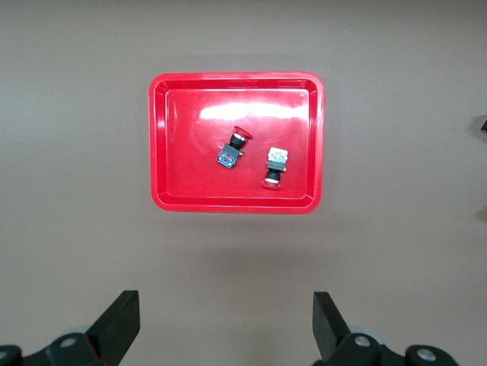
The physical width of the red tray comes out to 33 cm.
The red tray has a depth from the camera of 59 cm.
